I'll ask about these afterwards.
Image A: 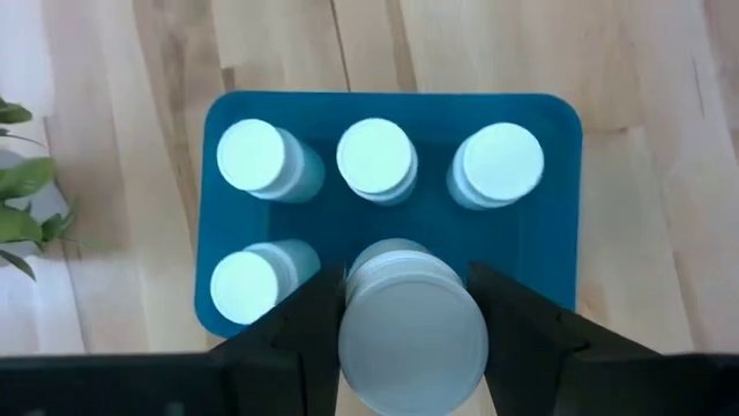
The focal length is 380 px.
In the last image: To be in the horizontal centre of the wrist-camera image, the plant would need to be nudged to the right.
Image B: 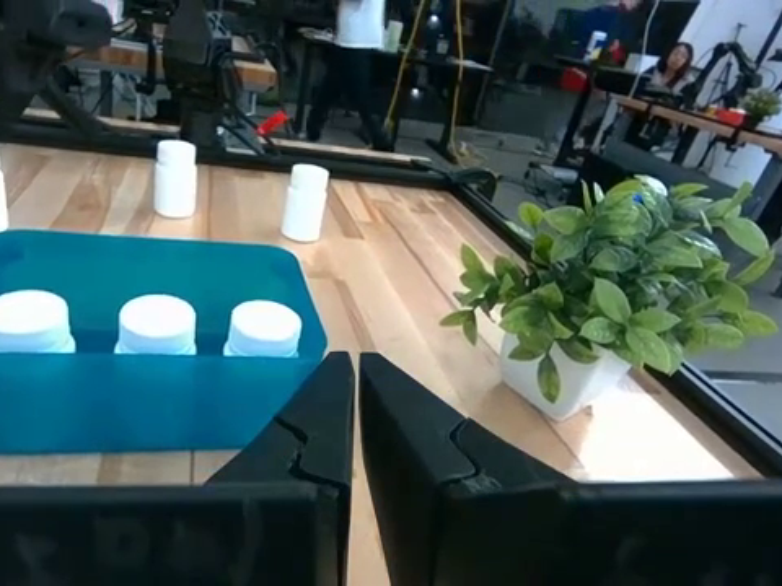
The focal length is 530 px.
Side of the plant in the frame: right.
